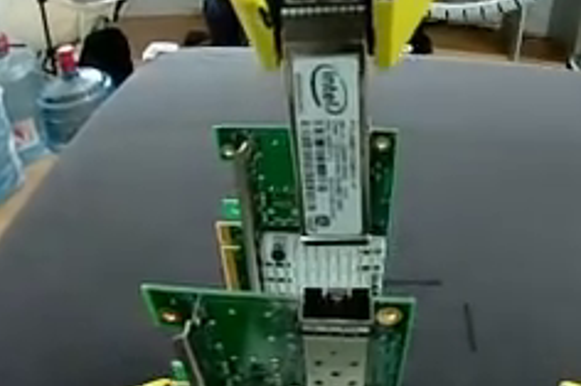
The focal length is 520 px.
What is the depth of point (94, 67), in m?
1.866
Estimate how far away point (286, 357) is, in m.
0.131
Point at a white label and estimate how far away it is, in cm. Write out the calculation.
Location: (326, 84)
Opposite edges: (295, 147), (361, 145)
Span in the image = sqrt((361 - 295)^2 + (147 - 145)^2) = 66 px
True span: about 1.5 cm
Depth = focal length * true span / span in the image = 520 * 1.5 / 66 = 11.8 cm
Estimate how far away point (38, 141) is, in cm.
165.8
